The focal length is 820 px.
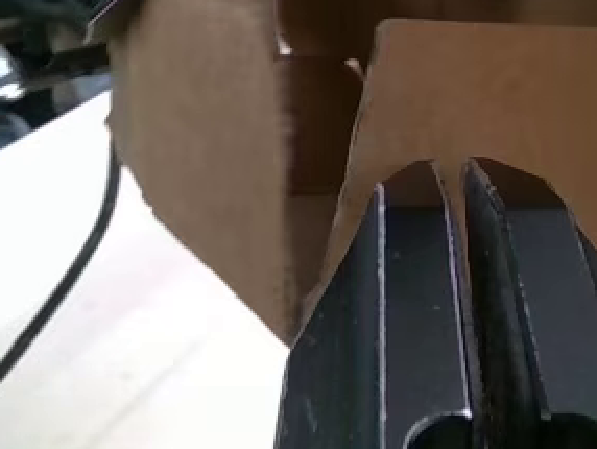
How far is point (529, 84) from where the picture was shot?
0.110 m

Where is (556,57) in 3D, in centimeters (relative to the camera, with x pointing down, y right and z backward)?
(-2.4, 3.7, -11.0)

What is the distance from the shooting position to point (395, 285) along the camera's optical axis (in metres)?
0.071

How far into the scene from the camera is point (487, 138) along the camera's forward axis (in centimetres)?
10.8

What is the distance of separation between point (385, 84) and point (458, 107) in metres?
0.011

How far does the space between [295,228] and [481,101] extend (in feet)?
0.101

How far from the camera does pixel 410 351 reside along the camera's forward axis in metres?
0.065

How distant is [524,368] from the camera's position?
6.5 cm

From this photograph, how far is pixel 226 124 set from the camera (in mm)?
123

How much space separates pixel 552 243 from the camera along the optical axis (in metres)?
0.074

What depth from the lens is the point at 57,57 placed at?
0.187 meters

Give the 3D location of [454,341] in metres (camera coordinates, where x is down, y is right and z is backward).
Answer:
(0.009, 0.013, -0.066)

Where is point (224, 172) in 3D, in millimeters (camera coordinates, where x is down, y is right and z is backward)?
(-8, -11, -127)

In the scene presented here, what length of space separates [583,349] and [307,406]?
2.3 cm

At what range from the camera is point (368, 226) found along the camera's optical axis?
0.079 metres
